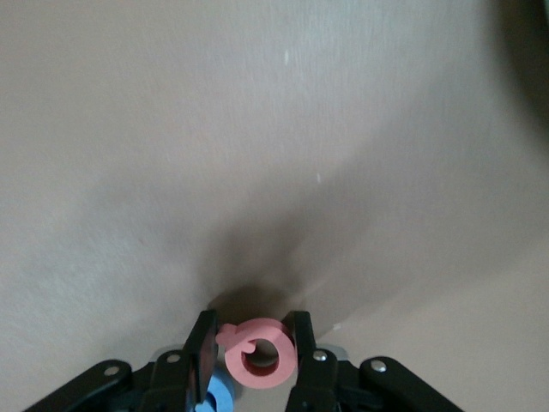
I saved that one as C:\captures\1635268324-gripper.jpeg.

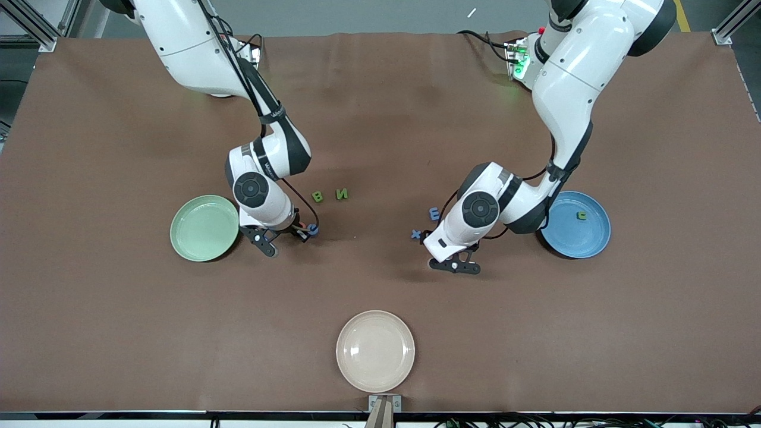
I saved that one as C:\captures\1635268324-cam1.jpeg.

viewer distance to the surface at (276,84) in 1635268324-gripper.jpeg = 14 cm.
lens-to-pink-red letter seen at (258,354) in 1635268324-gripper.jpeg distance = 16 cm.
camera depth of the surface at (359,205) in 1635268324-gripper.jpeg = 15 cm.
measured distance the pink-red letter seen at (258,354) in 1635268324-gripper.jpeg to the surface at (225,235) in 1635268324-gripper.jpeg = 6 cm.
